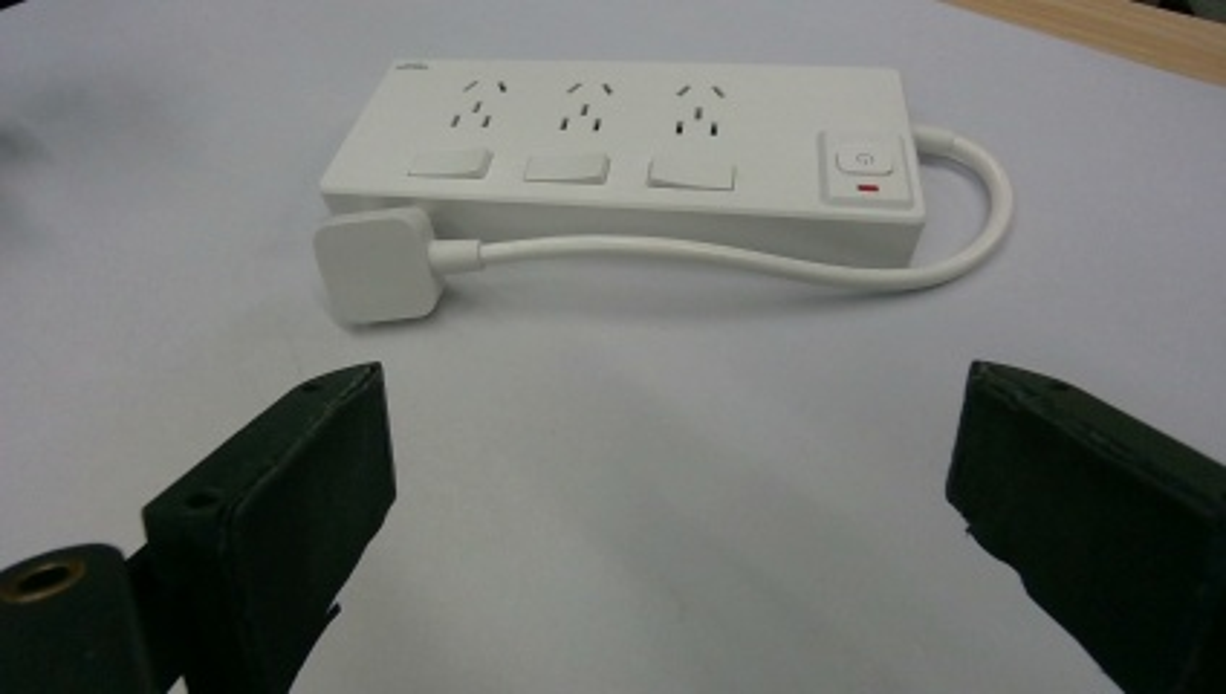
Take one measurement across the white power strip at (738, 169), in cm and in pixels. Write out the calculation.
Physical size ≈ 25.0 cm
Opposite edges: (324, 195), (991, 154)
Size in the image = √((991 - 324)² + (195 - 154)²) = 668 px
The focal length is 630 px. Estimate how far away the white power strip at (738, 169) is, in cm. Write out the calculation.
Distance = focal length × physical size / size in the image = 630 × 25.0 / 668 = 23.6 cm
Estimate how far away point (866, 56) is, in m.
0.29
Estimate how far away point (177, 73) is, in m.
0.33
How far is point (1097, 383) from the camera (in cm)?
19.0
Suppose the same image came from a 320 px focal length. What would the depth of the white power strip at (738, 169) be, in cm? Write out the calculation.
Distance = focal length × physical size / size in the image = 320 × 25.0 / 668 = 12.0 cm
